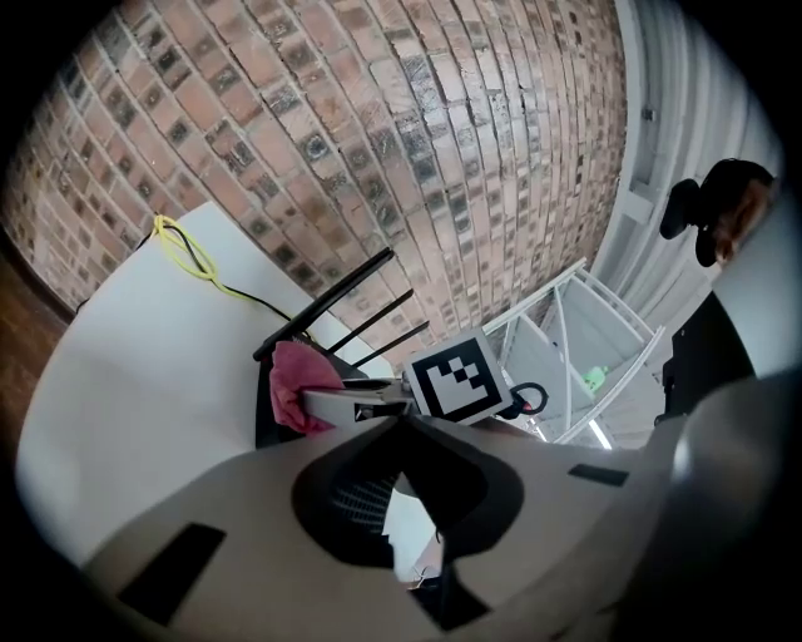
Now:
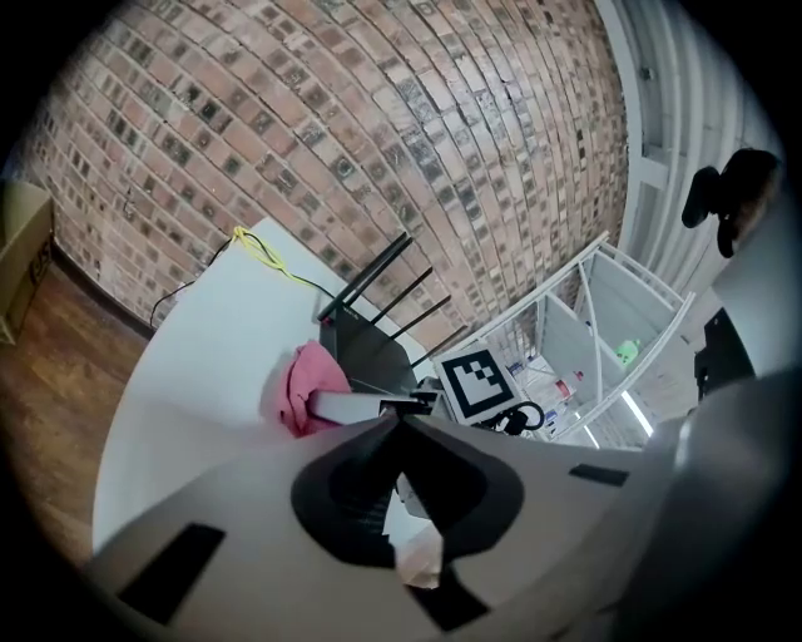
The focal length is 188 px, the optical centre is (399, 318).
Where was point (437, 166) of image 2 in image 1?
[432, 164]
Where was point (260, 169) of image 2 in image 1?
[210, 139]
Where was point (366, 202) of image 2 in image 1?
[338, 195]
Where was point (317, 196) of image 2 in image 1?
[276, 179]
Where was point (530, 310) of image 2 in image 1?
[501, 329]
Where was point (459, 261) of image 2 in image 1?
[438, 276]
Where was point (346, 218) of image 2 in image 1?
[310, 212]
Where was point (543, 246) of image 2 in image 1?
[523, 267]
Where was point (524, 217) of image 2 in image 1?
[512, 236]
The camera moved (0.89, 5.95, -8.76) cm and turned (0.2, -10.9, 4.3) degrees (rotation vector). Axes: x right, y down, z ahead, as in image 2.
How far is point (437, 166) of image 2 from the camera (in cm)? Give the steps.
In image 1: (432, 164)
Lens distortion: too large to triangulate
Depth ≈ 42.6 cm
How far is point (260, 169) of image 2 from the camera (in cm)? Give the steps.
In image 1: (210, 139)
Lens distortion: too large to triangulate
Depth ≈ 31.4 cm
